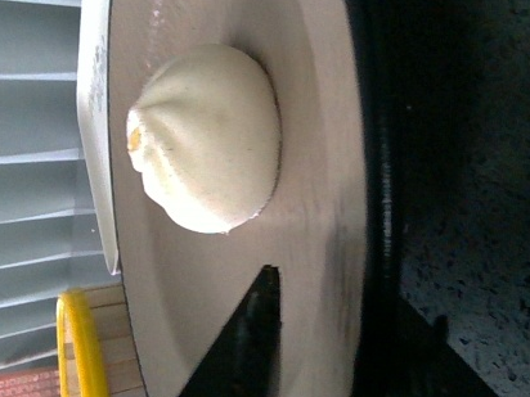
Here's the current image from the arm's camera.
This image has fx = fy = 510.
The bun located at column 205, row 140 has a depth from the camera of 137 millimeters.
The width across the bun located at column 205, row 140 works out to 43 millimeters.
